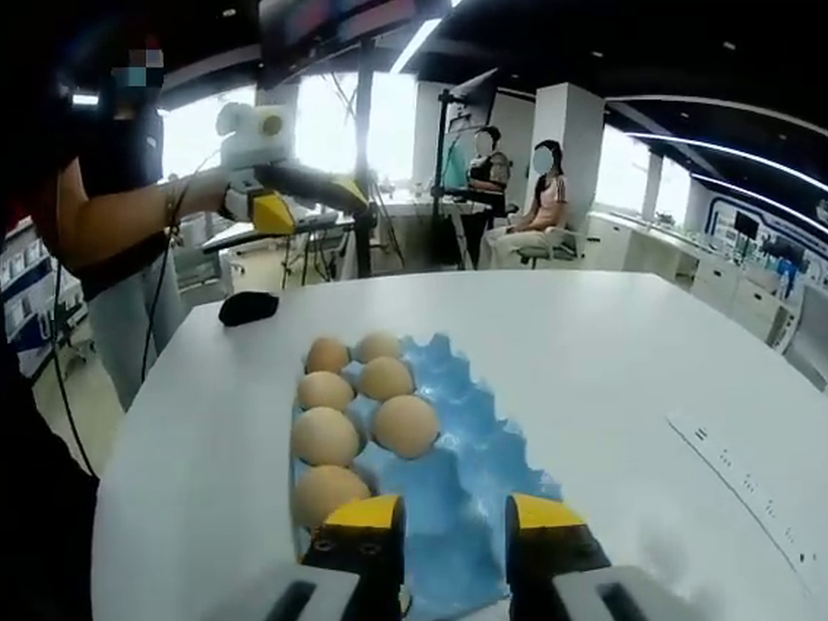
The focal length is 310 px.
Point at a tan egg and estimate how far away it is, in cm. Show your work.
Position in the image: (403, 423)
Edge pixels: (379, 410), (434, 440)
Apparent size = sqrt((434 - 379)**2 + (440 - 410)**2) = 63 px
Real size ~ 3.8 cm
Distance from the camera = focal length * real size / apparent size = 310 * 3.8 / 63 = 18.7 cm
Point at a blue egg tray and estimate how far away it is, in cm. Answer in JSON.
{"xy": [456, 488], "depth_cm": 16.1}
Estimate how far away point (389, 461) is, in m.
0.164
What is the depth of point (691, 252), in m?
2.026
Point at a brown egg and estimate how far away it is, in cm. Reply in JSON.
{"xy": [326, 488], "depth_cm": 12.8}
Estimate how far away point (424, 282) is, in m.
0.518
